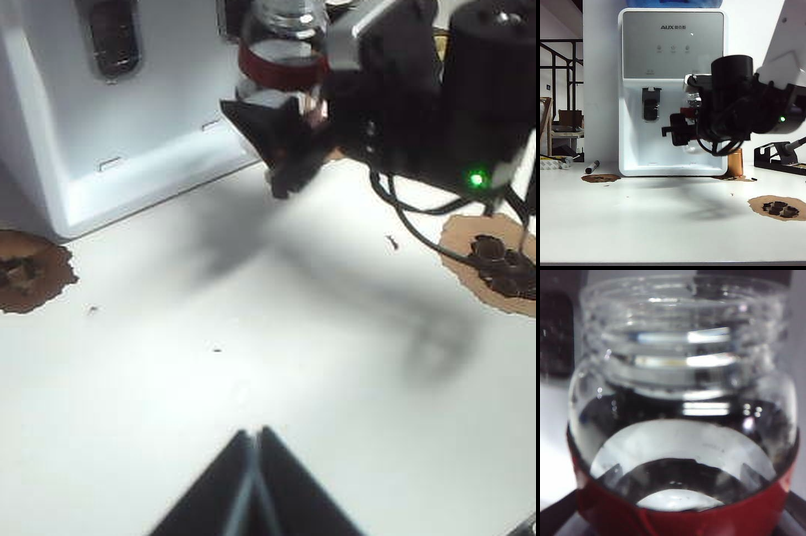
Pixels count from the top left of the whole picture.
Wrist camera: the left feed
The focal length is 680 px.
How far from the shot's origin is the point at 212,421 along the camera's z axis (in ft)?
1.451

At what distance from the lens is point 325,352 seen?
19.04 inches

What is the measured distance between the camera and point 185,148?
60.5 centimetres

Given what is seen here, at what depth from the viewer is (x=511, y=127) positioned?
38.6 cm

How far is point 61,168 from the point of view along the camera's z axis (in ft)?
1.727

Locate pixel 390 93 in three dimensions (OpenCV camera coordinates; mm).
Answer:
(72, -104, 410)

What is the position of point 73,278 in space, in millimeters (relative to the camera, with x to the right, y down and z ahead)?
(-150, 8, 525)

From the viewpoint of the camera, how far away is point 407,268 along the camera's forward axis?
545 mm

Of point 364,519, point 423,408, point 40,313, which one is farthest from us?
point 40,313

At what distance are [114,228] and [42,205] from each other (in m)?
0.061

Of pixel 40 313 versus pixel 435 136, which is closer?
pixel 435 136

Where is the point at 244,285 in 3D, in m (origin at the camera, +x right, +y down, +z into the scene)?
(-0.019, 0.014, 0.523)

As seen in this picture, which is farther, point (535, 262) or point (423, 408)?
point (535, 262)

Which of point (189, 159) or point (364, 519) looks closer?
point (364, 519)

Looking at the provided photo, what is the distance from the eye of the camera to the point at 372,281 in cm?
53.3

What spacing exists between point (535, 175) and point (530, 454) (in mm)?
177

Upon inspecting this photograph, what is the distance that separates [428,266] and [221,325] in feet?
0.570

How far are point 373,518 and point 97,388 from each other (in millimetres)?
197

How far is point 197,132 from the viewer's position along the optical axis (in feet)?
2.034

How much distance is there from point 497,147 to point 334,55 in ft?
0.349

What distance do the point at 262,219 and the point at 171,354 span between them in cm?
15.4

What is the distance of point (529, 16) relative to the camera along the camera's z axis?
0.367 meters

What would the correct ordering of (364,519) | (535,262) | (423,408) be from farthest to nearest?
(535,262) → (423,408) → (364,519)
